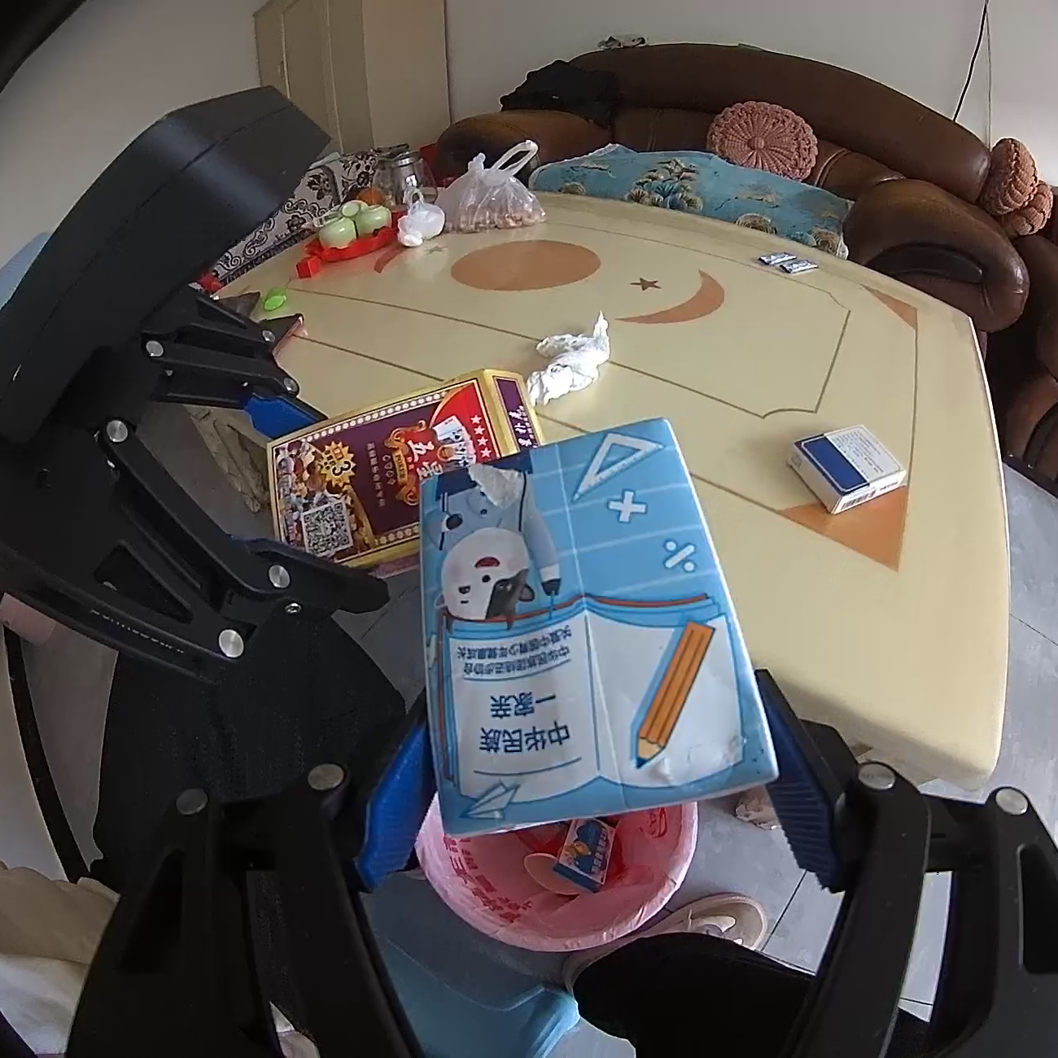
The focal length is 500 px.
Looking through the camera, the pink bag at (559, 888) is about 51cm away.
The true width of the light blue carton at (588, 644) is 6cm.
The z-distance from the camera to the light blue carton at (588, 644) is 9cm.
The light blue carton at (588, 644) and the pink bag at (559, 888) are 57cm apart.
